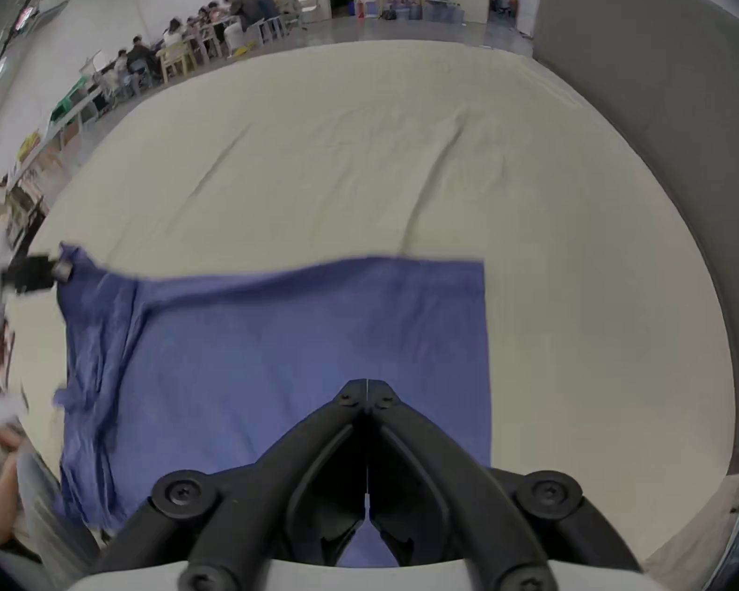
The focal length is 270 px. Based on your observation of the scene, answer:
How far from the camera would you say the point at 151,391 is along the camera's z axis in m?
0.220

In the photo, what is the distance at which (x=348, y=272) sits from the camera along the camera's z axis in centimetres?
26.7

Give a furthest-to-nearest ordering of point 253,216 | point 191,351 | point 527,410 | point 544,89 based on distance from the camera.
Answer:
1. point 544,89
2. point 253,216
3. point 191,351
4. point 527,410

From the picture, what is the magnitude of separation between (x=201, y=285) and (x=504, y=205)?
1.253ft

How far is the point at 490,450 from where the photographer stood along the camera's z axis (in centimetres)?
18.6

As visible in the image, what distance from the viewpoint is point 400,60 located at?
572 mm

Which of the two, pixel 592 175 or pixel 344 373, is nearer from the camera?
pixel 344 373

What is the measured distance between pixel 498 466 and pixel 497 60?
1.096 meters

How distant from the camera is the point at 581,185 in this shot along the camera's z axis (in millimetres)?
308

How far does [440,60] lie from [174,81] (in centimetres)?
540.1

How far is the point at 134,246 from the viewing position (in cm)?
31.7

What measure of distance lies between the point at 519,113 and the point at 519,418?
555 millimetres

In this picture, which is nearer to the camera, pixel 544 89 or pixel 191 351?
pixel 191 351

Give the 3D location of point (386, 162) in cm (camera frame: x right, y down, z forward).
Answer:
(2.4, -18.5, 34.0)

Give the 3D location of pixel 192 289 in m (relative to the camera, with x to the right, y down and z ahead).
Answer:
(-0.209, -0.003, 0.271)

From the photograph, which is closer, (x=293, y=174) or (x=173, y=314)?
(x=173, y=314)

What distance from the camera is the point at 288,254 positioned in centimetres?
28.3

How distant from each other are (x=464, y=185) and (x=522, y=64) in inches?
33.50

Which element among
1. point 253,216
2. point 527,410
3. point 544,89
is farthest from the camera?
point 544,89

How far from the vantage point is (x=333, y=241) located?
286mm

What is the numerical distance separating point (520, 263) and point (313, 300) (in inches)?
8.76

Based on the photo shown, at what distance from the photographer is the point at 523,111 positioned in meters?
0.410

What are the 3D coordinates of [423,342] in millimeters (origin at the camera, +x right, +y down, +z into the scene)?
(48, 42, 233)
